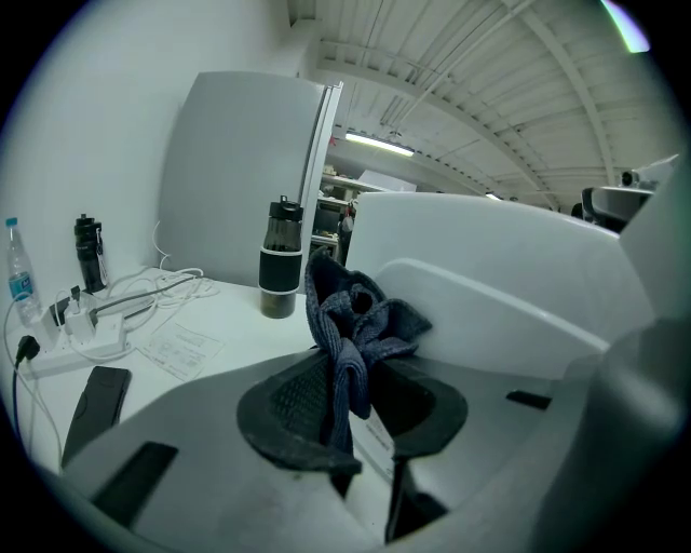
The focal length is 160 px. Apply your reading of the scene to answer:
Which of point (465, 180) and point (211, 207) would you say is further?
point (465, 180)

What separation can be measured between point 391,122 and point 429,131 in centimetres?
65.5

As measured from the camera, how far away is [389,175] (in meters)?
3.43

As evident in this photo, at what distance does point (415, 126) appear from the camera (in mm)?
2074

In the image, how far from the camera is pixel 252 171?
42.2 cm

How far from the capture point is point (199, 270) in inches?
16.15

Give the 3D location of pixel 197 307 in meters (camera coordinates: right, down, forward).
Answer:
(-0.348, 0.085, 0.297)

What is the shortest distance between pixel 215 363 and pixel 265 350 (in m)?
0.09

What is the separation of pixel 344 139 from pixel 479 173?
3029 mm

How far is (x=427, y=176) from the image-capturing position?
3281 millimetres

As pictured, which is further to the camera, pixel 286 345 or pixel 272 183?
pixel 272 183

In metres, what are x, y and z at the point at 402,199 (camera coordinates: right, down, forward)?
(0.039, -0.051, 0.107)

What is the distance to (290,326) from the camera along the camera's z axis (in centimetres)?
33.7

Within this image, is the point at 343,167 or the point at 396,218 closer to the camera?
the point at 396,218

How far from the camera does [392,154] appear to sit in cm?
310.0

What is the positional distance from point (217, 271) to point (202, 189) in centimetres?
27.8

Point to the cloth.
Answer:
(352,323)

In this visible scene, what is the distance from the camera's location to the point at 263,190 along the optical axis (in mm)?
454
